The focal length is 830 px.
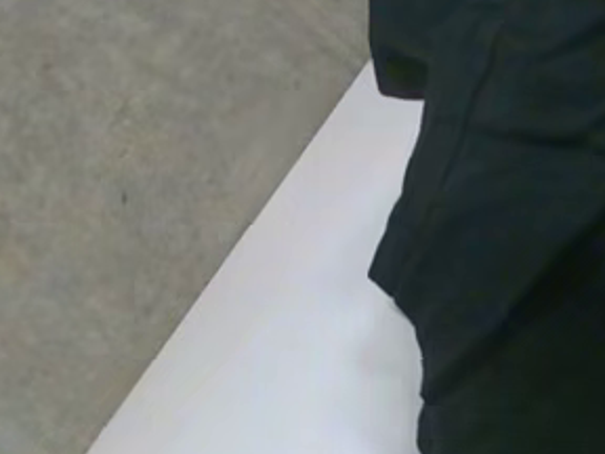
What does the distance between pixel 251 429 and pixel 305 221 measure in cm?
17.8

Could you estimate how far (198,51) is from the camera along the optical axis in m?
0.664

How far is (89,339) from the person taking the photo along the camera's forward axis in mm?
673

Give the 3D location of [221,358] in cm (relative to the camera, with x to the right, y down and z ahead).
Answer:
(-5.5, 8.8, 55.5)

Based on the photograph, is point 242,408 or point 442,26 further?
point 242,408

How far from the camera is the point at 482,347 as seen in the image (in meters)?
0.270

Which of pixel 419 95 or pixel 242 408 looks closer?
pixel 419 95

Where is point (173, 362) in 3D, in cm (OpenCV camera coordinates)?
(-10.1, 10.5, 64.1)

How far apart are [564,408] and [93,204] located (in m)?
0.497

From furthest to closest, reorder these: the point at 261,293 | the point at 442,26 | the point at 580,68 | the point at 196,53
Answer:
the point at 196,53 → the point at 261,293 → the point at 442,26 → the point at 580,68

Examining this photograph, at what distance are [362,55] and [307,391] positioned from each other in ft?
1.209

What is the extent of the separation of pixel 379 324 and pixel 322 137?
0.300 meters

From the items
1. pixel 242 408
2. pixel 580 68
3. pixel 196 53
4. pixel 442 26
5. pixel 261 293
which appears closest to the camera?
pixel 580 68

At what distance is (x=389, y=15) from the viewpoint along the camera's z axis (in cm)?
37.6

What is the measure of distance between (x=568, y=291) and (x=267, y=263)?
1.189ft

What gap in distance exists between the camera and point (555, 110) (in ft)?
0.912

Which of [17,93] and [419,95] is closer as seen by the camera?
[419,95]

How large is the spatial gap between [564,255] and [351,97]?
439mm

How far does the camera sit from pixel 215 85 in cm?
67.2

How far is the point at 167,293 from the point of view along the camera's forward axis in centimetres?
68.5

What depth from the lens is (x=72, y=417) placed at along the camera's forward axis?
67.8cm

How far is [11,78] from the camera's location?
625 millimetres

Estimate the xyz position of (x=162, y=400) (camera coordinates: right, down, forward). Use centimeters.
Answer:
(-10.3, 12.6, 60.2)
